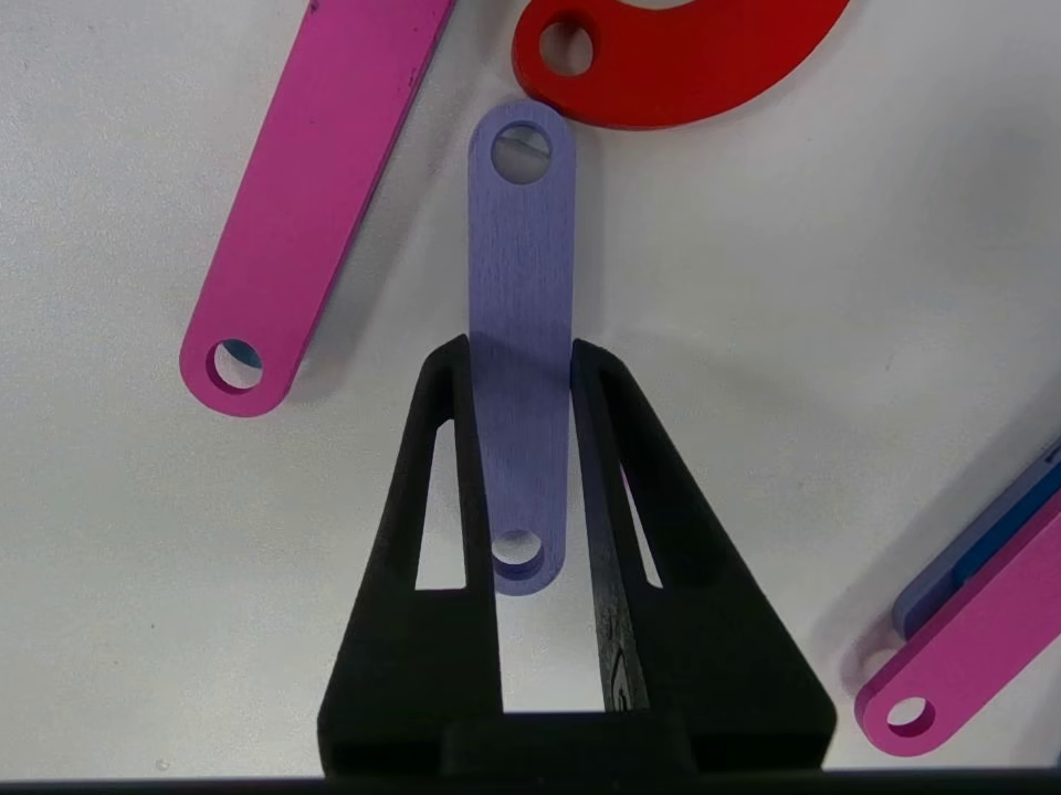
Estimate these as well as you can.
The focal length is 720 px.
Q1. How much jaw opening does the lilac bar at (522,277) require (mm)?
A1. Around 17 mm.

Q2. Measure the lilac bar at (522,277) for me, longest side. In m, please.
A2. Around 0.085 m.

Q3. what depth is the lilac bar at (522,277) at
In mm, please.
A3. Around 121 mm.

